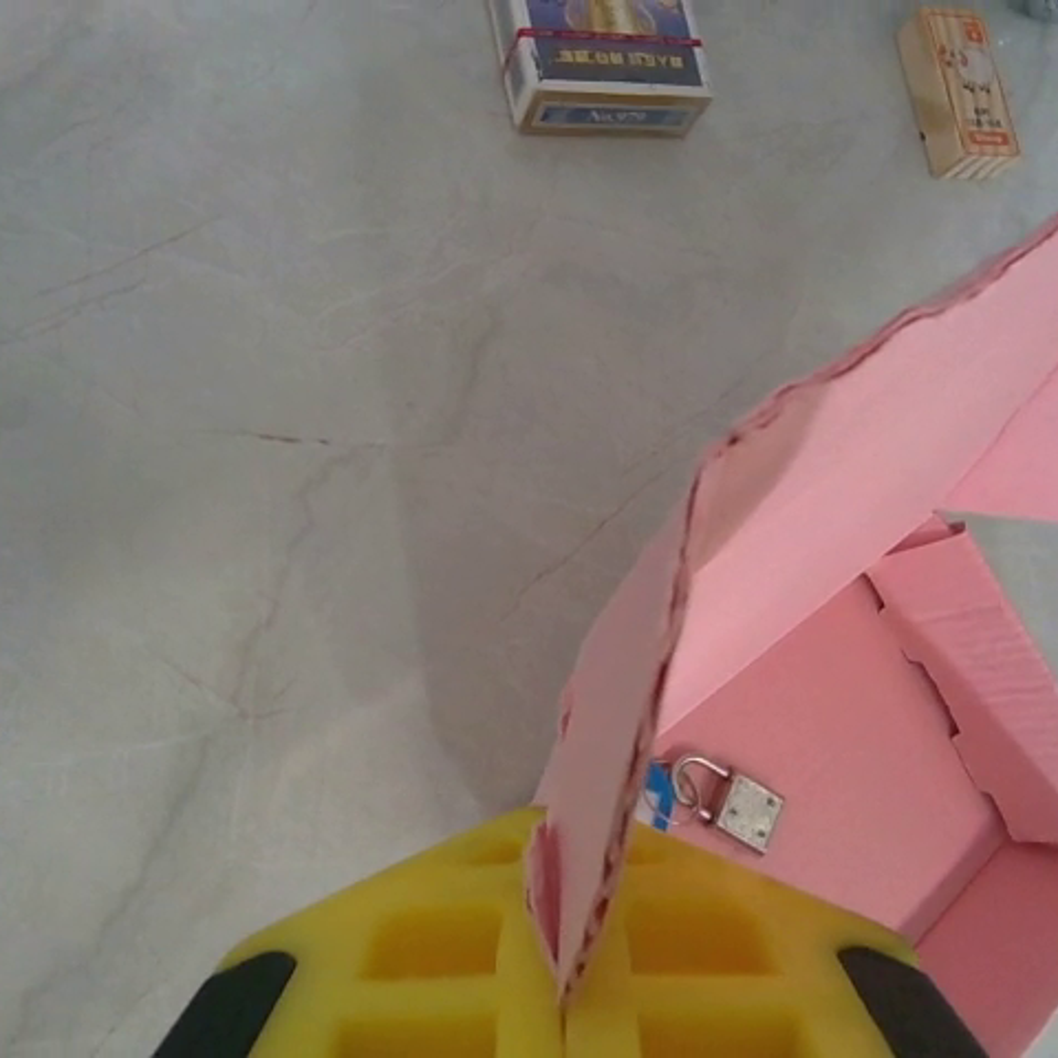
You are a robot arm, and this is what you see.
To be horizontally centred in the photo, the paper box located at 814,633 would need to move left.
Considering only the image's vertical axis, the way the paper box located at 814,633 lies from the small silver padlock is up.
To bring the small silver padlock to the horizontal middle of the image, push it to the left.
